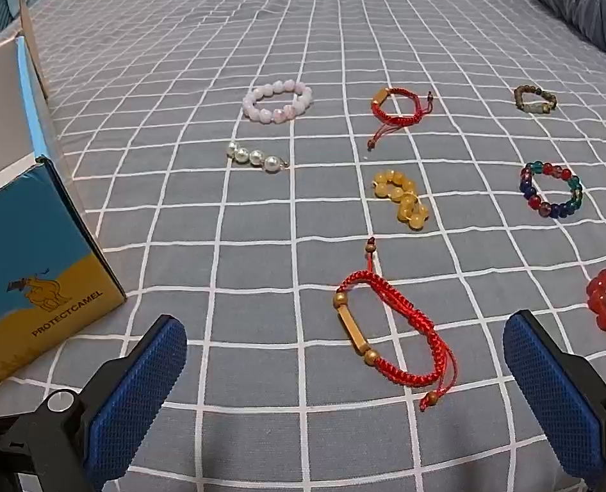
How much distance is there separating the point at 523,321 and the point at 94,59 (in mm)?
668

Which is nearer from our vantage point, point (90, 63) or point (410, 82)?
point (410, 82)

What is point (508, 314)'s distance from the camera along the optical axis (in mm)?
199

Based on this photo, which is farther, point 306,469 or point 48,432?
point 306,469

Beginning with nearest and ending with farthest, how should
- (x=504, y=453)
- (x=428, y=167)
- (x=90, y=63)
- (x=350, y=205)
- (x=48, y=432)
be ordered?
1. (x=48, y=432)
2. (x=504, y=453)
3. (x=350, y=205)
4. (x=428, y=167)
5. (x=90, y=63)

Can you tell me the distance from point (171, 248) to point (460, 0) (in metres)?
0.805

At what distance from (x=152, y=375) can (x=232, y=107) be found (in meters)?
0.317

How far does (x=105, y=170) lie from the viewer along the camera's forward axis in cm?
30.3

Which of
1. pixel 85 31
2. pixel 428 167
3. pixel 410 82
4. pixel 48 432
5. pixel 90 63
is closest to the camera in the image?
pixel 48 432

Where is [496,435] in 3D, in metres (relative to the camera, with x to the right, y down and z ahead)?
(0.088, 0.092, 0.154)

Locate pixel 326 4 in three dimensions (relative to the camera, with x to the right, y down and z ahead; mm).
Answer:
(35, -455, 645)

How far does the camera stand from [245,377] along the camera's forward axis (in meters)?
0.185

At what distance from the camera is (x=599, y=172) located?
0.924ft

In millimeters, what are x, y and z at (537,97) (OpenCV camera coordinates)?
(267, -169, 370)

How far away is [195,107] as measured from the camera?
369 mm

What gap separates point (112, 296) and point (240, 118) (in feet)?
0.673

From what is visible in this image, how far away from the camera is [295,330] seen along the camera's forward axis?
7.97 inches

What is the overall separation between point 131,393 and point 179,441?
0.339 ft

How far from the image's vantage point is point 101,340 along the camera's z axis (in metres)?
0.203

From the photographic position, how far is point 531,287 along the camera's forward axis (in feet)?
0.692

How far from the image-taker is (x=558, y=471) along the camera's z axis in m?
0.138

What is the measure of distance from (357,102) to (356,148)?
0.081 m

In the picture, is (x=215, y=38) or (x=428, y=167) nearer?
(x=428, y=167)
